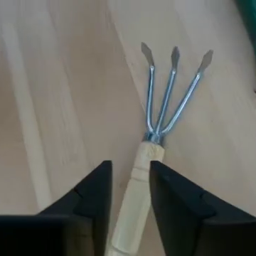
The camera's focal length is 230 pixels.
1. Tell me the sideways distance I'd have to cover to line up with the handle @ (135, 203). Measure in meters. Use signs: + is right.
0.006
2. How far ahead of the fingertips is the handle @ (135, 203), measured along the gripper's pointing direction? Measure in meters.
0.021
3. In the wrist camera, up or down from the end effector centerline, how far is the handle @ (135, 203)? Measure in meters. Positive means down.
0.035
